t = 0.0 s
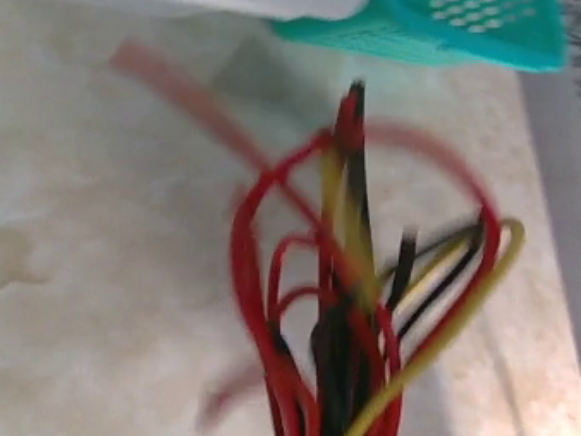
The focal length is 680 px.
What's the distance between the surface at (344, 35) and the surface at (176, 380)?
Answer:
Just about 22.5 cm.
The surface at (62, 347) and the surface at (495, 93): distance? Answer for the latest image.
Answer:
About 52.0 cm, straight-line.
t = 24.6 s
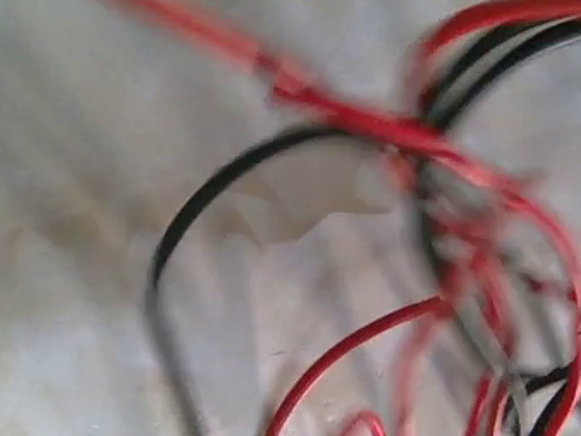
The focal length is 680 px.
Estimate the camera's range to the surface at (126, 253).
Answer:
About 13.7 cm from the camera.
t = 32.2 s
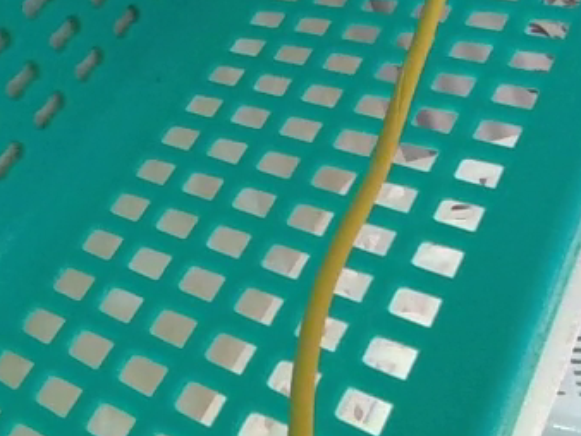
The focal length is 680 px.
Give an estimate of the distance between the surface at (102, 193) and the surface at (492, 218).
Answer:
I get 8.4 cm.
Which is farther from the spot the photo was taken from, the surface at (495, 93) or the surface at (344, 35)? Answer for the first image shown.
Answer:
It would be the surface at (495, 93).
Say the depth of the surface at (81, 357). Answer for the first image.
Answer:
Roughly 29.5 cm from the viewpoint.
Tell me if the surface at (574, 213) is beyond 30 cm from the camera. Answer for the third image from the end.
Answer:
Yes.
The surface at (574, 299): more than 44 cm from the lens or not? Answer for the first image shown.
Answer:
Yes.
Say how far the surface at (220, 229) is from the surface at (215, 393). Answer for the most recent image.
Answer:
approx 3.5 cm
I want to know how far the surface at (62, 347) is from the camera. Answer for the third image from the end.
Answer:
Approximately 29.0 cm.
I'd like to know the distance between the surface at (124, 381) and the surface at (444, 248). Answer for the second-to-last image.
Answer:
About 8.6 cm apart.
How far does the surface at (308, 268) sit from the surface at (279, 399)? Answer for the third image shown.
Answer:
About 2.6 cm.
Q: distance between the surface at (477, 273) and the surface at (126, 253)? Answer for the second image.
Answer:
9.4 cm or so.
